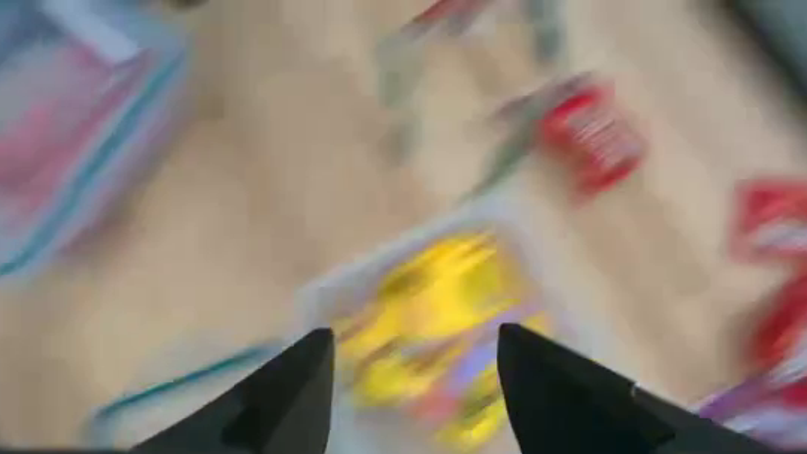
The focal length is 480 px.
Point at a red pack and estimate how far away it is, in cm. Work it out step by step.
Position in the image: (583, 129)
Endpoints: (559, 94), (623, 179)
Span in the image = sqrt((623 - 559)**2 + (179 - 94)**2) = 106 px
Physical span ~ 9.3 cm
Distance = focal length * physical span / span in the image = 480 * 9.3 / 106 = 42.1 cm
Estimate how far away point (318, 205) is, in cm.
41.7
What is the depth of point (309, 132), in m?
0.430
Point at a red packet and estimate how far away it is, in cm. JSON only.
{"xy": [797, 215], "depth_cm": 39.1}
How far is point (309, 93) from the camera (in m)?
0.437
